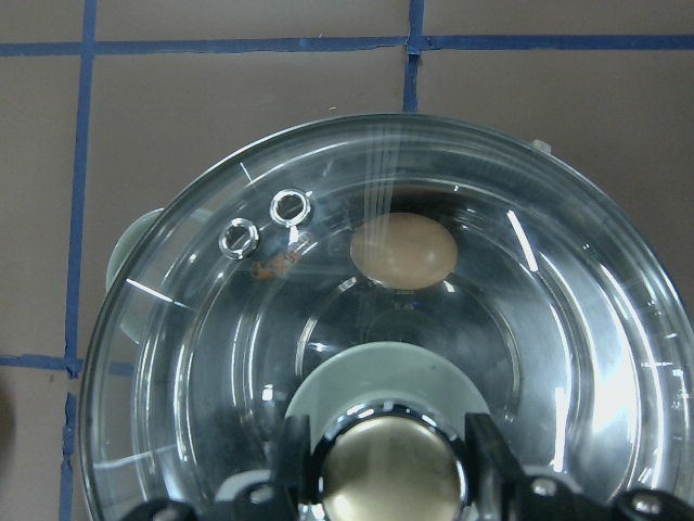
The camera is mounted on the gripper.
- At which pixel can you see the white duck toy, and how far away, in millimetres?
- White duck toy not visible.
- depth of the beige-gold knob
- 136 mm.
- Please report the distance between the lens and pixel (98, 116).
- 374 mm.
